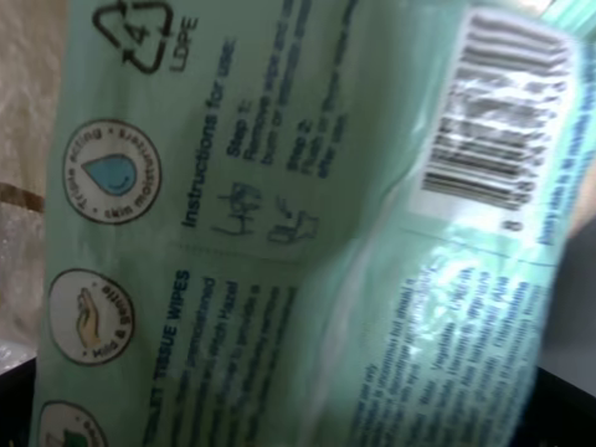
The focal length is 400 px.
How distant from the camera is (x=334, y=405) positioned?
0.059 metres

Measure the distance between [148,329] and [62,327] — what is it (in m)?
0.014

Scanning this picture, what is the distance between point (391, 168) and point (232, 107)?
2.3 cm

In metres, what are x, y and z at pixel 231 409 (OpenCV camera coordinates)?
(-0.010, 0.027, 0.058)

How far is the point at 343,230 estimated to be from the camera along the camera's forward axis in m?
0.057

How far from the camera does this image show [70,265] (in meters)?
0.057

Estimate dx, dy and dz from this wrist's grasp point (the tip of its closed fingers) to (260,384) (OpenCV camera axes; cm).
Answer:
(0.0, -1.1, -3.7)

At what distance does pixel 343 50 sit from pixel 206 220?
0.029 meters

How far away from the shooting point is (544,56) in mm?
56

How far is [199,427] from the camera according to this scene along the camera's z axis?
5.7 centimetres

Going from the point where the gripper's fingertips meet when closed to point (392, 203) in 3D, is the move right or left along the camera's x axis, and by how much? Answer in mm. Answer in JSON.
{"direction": "right", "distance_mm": 18}

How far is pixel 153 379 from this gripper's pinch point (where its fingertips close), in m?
0.043

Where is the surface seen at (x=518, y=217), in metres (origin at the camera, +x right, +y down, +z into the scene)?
(0.031, -0.001, 0.057)

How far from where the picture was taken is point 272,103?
5.4 cm

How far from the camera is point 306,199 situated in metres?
0.056

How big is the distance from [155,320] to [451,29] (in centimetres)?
5.6

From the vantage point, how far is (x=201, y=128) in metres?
0.054

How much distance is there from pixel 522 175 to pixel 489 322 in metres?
0.021

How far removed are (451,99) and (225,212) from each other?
0.112ft

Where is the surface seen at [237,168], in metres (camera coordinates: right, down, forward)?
(-0.008, -0.007, 0.055)

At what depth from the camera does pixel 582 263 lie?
0.300 feet
